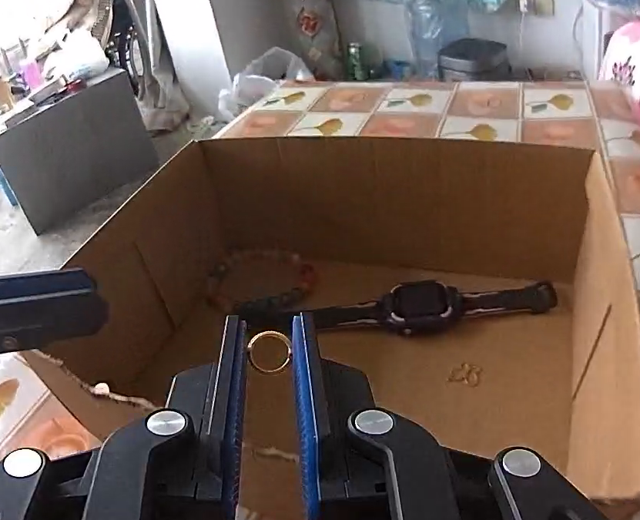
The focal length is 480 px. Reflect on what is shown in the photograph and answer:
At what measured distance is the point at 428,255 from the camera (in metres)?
0.348

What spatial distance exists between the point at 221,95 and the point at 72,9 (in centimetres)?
80.9

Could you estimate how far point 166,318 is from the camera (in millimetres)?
345

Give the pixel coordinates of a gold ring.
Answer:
(267,350)

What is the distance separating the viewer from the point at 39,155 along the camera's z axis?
1.358m

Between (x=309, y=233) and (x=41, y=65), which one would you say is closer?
(x=309, y=233)

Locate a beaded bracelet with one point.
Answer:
[265,268]

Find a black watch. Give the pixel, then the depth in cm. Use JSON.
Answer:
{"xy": [417, 306], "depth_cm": 31.4}

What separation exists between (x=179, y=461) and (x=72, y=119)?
5.331ft

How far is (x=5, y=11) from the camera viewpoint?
1940 mm

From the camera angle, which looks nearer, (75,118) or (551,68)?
(75,118)

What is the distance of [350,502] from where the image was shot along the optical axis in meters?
0.071

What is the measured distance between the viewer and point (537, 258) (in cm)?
31.3

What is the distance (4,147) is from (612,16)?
222.0cm

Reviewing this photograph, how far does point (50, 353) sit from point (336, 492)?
236 millimetres

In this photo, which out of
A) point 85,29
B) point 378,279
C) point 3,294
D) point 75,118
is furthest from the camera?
point 85,29

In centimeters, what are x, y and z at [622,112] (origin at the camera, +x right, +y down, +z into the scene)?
(38.4, -17.2, 48.4)

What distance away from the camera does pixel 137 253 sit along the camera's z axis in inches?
12.27

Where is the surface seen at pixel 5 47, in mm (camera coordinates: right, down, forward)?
(-1752, -1165, 2017)

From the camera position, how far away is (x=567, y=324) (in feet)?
0.959

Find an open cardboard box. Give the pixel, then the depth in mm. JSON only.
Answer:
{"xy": [603, 296], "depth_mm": 213}
